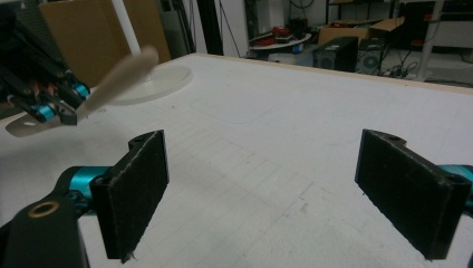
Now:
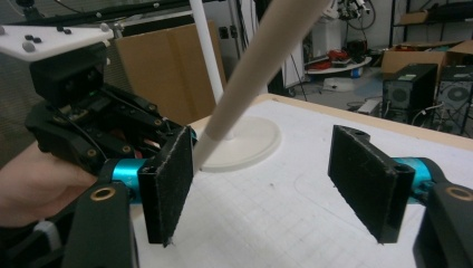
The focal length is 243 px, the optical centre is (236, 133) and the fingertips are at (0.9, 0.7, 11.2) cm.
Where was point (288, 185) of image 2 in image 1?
[186, 105]
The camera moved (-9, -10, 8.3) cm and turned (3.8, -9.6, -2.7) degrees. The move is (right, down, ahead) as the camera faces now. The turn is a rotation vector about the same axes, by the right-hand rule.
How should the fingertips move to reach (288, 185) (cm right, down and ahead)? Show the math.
Same point in image 1: (186, 105)
Lens distortion: small
With the camera's turn undone = (186, 105) rotated by (-3.8, 9.6, 2.7) degrees = (229, 120)
Parallax in y = 120 - 185 = -65 px
Pixels from centre = 120 - 133 = -13 px
Depth = (focal length · move down - pixels from centre · move ahead) / parallax = (243 · (-10) - (-13) · 8.3) / (-65) = (-2430 - (-107.9)) / (-65) = -2322.1 / (-65) = 35.7 cm
Right of the camera = (x - centre x) · depth / focal length = (288 - 236) · 35.7 / 243 = 7.6 cm
Down from the camera = (y - centre y) · depth / focal length = (185 - 133) · 35.7 / 243 = 7.6 cm
From the fingertips = (right, down, depth) - fingertips = (7.6, 7.6, 35.7) - (0.9, 0.7, 11.2) = (6.7, 6.9, 24.5) cm
Would closing now pinch that exact spot? no
